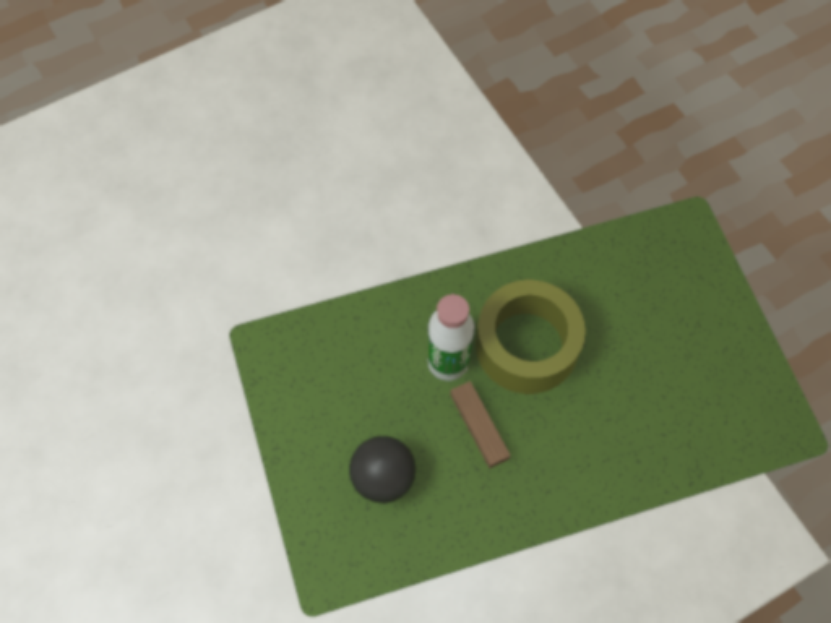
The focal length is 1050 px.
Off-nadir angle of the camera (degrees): 25 degrees
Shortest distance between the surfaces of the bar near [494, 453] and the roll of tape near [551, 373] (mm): 23 millimetres
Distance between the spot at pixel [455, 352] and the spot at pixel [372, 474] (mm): 146 millimetres
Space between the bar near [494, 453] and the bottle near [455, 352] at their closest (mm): 13 millimetres
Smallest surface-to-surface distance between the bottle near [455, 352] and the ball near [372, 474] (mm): 91 millimetres
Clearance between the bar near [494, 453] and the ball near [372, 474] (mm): 70 millimetres
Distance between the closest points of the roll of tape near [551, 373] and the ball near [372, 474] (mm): 123 millimetres
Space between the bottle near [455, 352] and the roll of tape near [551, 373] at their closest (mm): 9 millimetres
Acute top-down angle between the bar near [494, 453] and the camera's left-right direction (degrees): 64 degrees
